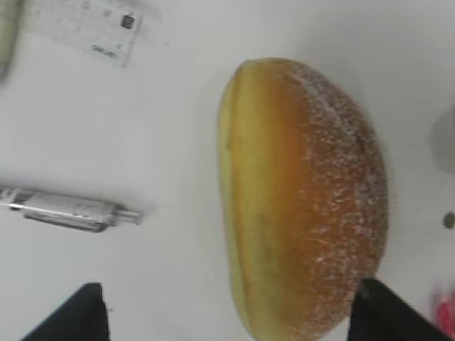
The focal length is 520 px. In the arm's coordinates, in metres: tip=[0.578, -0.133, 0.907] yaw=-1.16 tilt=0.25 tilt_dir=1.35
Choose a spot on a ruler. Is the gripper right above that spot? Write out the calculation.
Ruler: at (96, 20)
Spot straight below the gripper: (256, 214)
Offset right in the picture ≈ -0.082 m
Offset up in the picture ≈ 0.065 m
Picture right, in the arm's axes = (cos(yaw), sin(yaw)) = (cos(-1.16), sin(-1.16)) = (0.399, -0.917)
Picture up, in the arm's axes = (-sin(yaw), cos(yaw)) = (0.917, 0.399)
Move = offset right * picture right + offset up * picture up = -0.082 * (0.399, -0.917) + 0.065 * (0.917, 0.399) = (0.027, 0.101) m
Goal = tip + move = (0.578, -0.133) + (0.027, 0.101) = (0.605, -0.032) m
Length of the move = sqrt(0.027^2 + 0.101^2) = 0.105 m
Lined up (within 0.02 m)? 0.105 >= 0.02, so no
